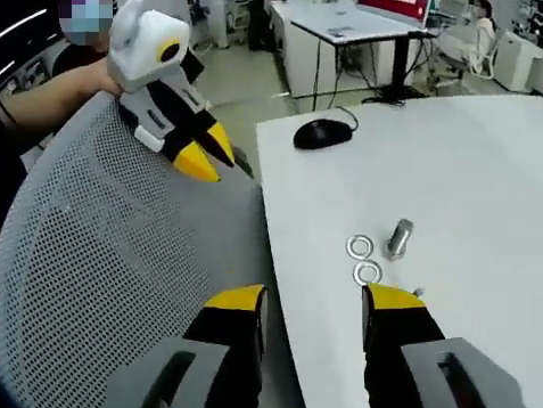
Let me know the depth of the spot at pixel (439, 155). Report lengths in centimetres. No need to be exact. 36 centimetres
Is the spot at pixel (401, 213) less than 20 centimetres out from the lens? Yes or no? No
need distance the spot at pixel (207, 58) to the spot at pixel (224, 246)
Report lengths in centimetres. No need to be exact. 402 centimetres
